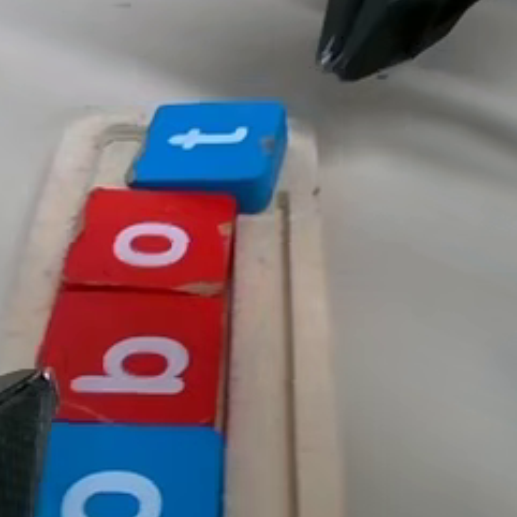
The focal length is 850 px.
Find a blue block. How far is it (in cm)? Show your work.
Pixel: (204, 146)
Edges: (149, 132), (281, 162)
Size in the image = sqrt((281 - 149)**2 + (162 - 132)**2) = 135 px
Actual size ~ 3.1 cm
Depth = focal length * actual size / size in the image = 850 * 3.1 / 135 = 19.5 cm
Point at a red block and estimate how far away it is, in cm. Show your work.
Pixel: (142, 239)
Edges: (78, 235), (230, 245)
Size in the image = sqrt((230 - 78)**2 + (245 - 235)**2) = 152 px
Actual size ~ 3.0 cm
Depth = focal length * actual size / size in the image = 850 * 3.0 / 152 = 16.8 cm
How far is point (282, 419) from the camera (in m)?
0.147
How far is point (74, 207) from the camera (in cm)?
19.1
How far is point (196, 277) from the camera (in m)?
0.160
